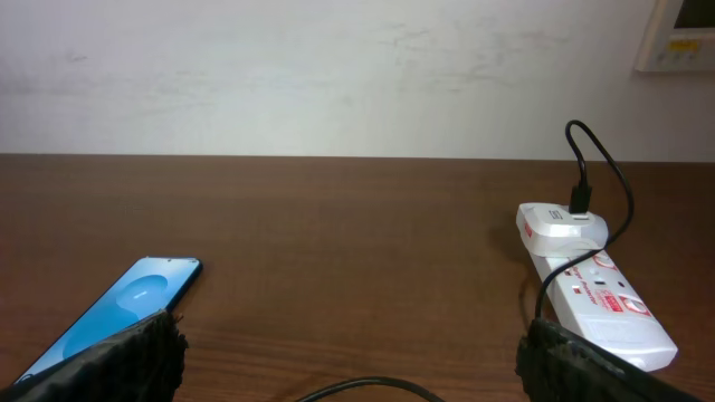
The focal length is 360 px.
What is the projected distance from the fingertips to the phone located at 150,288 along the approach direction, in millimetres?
208mm.
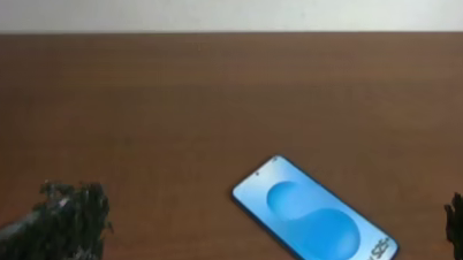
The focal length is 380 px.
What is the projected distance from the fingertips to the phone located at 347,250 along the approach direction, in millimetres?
165mm.
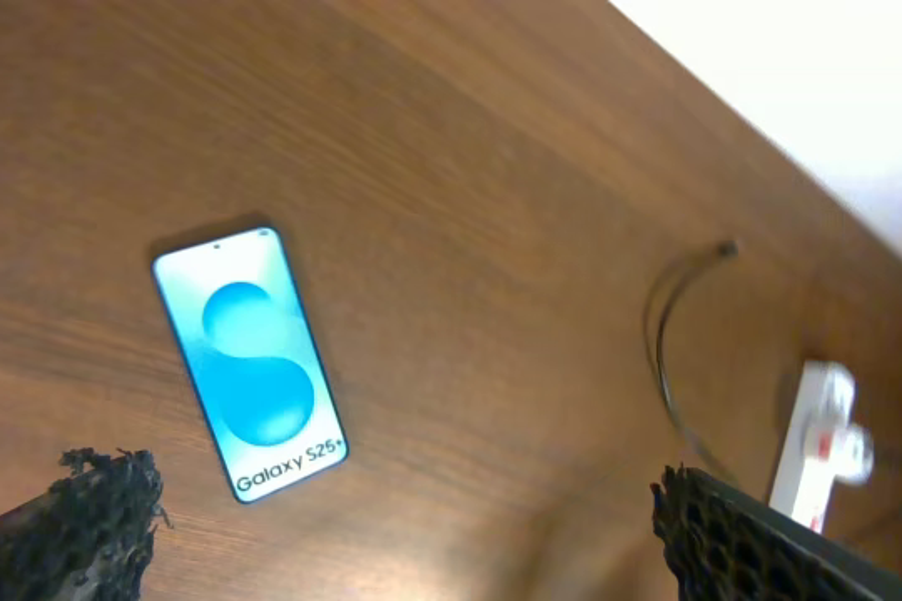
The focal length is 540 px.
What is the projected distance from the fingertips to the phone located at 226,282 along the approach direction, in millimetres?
223mm.
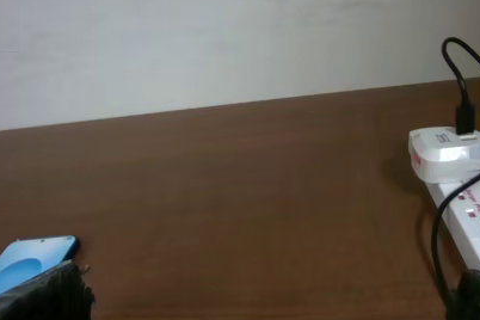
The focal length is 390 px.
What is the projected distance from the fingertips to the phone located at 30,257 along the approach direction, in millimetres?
207mm.
